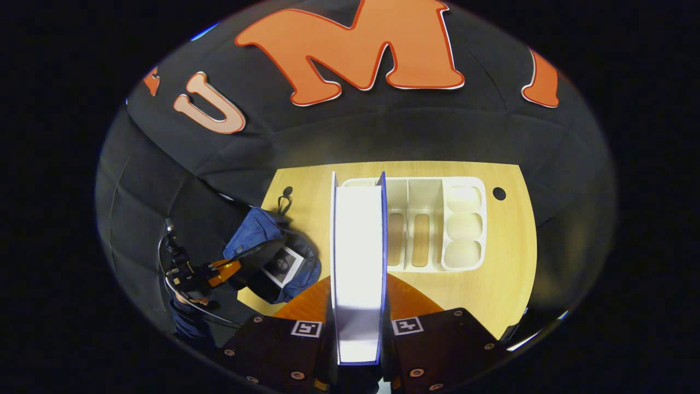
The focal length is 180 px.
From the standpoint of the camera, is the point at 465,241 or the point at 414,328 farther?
the point at 465,241

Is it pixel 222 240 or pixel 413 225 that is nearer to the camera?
pixel 413 225

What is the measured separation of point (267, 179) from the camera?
0.898 m

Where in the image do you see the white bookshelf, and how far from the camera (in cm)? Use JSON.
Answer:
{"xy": [432, 224], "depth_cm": 50.9}

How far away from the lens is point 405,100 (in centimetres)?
30.5

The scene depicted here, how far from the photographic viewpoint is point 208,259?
0.919m

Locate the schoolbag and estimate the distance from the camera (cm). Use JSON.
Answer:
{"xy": [257, 235], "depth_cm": 55.8}

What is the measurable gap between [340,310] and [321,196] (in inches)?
24.77

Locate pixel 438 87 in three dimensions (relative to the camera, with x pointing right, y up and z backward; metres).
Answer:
(0.171, 0.256, -0.242)

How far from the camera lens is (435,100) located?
28.6 cm

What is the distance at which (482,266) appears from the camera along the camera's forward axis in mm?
402

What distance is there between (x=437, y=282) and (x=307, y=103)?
2.151ft

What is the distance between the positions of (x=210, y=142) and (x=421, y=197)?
81.7cm

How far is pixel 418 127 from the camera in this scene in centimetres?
39.5

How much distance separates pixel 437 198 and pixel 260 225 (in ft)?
1.961

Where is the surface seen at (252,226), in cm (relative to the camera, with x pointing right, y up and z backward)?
(-37.8, -10.9, -58.5)

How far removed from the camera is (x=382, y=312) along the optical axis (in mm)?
86

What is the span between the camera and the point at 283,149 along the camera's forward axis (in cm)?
60.9

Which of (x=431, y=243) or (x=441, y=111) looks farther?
(x=431, y=243)
